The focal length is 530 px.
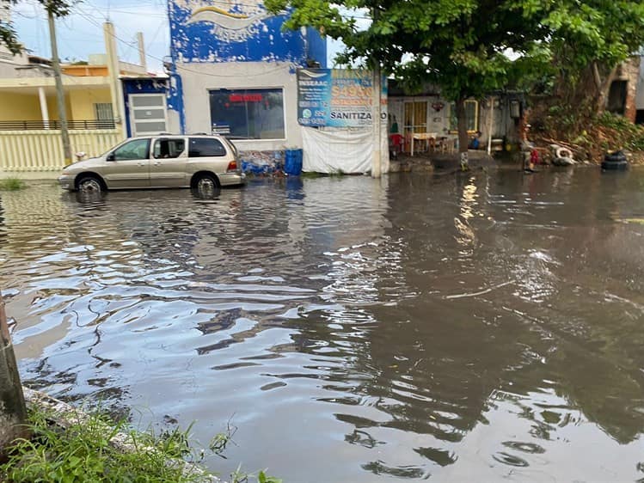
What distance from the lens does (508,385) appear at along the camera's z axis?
3.80 metres

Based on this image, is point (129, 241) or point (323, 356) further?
point (129, 241)

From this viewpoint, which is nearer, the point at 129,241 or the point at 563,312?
the point at 563,312

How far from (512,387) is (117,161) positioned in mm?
13551

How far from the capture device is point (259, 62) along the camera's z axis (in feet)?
60.2

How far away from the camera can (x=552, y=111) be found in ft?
76.7

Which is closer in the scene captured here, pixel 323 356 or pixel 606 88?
pixel 323 356

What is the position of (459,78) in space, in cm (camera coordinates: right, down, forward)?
(430, -509, 1647)

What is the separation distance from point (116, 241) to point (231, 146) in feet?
23.2

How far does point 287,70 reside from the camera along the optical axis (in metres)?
18.4

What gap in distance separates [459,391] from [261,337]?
6.00 ft

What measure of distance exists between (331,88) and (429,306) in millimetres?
14374

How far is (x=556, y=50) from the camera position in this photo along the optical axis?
16556 millimetres

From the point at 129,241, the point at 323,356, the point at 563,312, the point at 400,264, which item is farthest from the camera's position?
the point at 129,241

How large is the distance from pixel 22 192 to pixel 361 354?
15406mm

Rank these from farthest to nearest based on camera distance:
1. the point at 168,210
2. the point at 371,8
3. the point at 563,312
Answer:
1. the point at 371,8
2. the point at 168,210
3. the point at 563,312

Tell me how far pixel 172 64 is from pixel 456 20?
376 inches

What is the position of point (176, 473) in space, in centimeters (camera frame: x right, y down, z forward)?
(-69, 110, 251)

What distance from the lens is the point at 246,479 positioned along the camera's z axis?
278cm

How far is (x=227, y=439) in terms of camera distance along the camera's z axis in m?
3.19

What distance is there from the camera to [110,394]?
147 inches

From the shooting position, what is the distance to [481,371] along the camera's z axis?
4.00 meters

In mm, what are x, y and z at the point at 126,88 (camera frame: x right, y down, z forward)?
(-6872, -5374, 18553)
